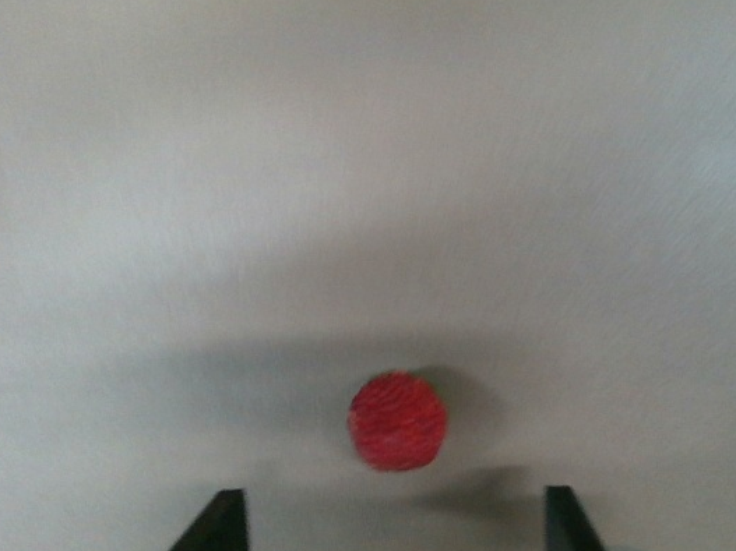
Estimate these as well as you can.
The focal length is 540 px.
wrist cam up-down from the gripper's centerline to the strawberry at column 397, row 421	up by 2.3 cm
